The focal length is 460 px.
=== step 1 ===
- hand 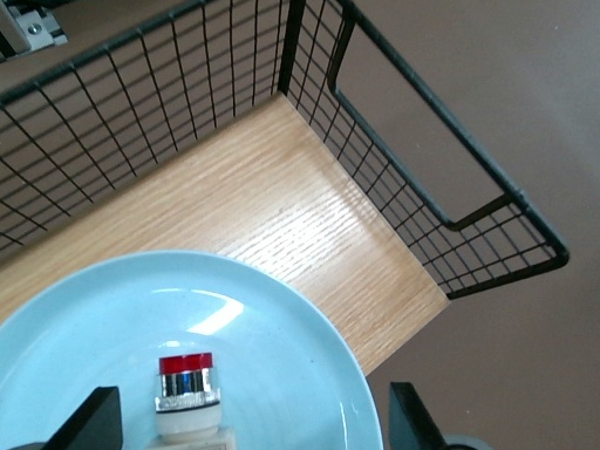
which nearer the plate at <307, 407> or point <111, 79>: The plate at <307, 407>.
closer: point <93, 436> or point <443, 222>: Point <93, 436>.
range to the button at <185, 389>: 19 cm.
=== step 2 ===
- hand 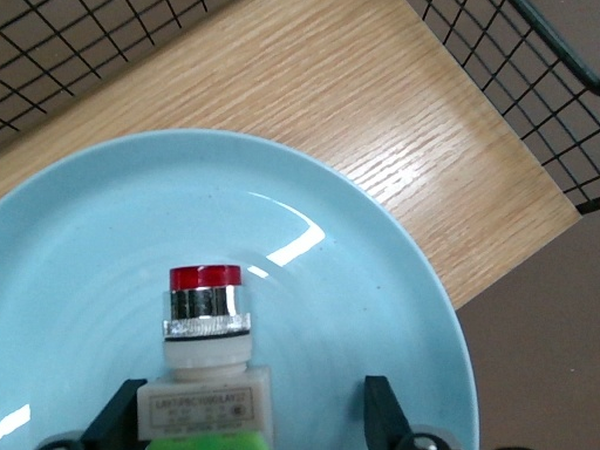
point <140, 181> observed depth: 16 cm.
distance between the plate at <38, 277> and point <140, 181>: 5 cm.
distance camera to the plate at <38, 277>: 16 cm.
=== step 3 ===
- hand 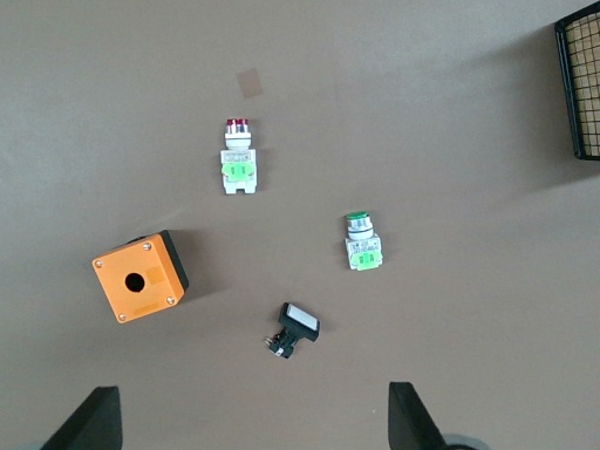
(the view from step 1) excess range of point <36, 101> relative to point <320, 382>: 20 cm.
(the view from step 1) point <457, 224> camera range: 20 cm.
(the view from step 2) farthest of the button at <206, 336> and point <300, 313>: Point <300, 313>.
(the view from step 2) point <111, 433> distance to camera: 12 cm.
